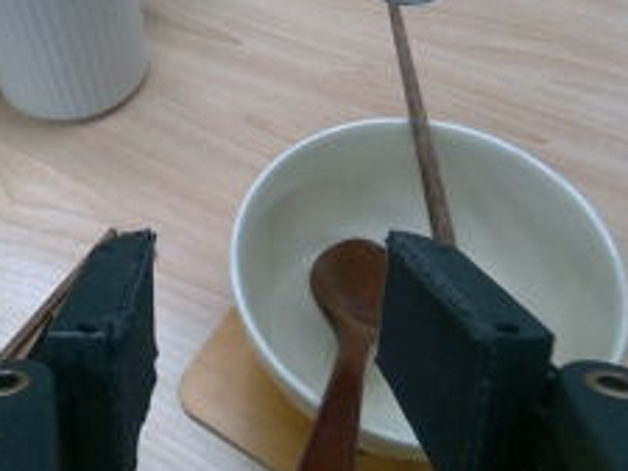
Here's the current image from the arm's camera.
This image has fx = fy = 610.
* **the brown spoon at (344, 388) vs point (48, 411) nearer:** Point (48, 411).
* **line length the brown spoon at (344, 388) to point (82, 149):** 207 millimetres.
* **point (316, 204) depth value:** 238 millimetres.
